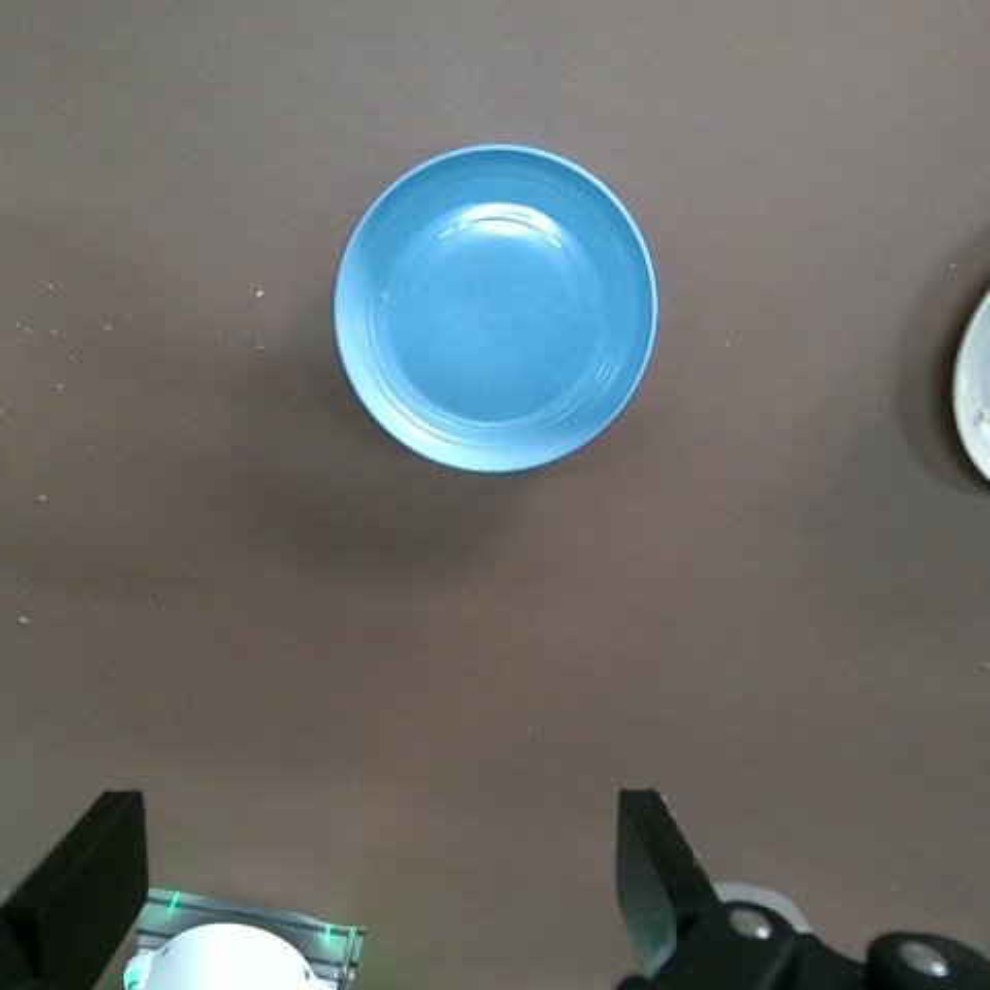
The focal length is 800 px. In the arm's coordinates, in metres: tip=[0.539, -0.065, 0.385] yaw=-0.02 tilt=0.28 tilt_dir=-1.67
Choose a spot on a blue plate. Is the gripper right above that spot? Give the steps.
Blue plate: pixel (496, 304)
Where the gripper would land: (432, 385)
Offset right in the image ~ 0.042 m
Offset up in the image ~ 0.052 m
Image right, in the arm's axes = (cos(yaw), sin(yaw)) = (cos(-0.02), sin(-0.02)) = (1.000, -0.020)
Image up, in the arm's axes = (-sin(yaw), cos(yaw)) = (0.020, 1.000)
Move = offset right * image right + offset up * image up = 0.042 * (1.000, -0.020) + 0.052 * (0.020, 1.000) = (0.043, 0.051) m
New position = tip + move = (0.539, -0.065) + (0.043, 0.051) = (0.582, -0.014) m
Length of the move = sqrt(0.043**2 + 0.051**2) = 0.067 m
Lined up (within 0.02 m)? 0.067 >= 0.02, so no
